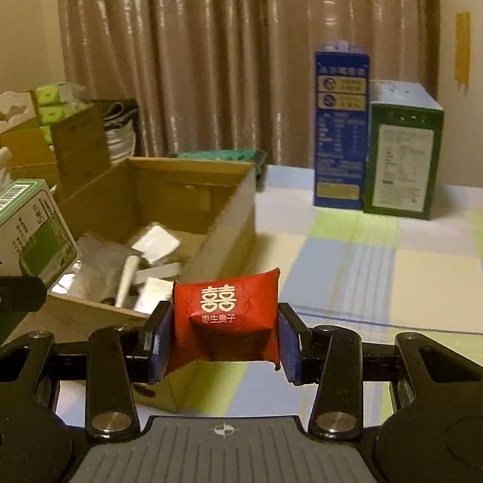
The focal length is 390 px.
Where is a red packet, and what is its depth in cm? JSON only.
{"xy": [225, 319], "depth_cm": 13.0}
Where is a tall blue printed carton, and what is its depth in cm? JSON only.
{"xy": [342, 65], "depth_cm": 56.0}
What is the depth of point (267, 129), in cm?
167.7
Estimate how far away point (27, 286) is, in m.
0.176
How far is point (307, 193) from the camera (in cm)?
74.9
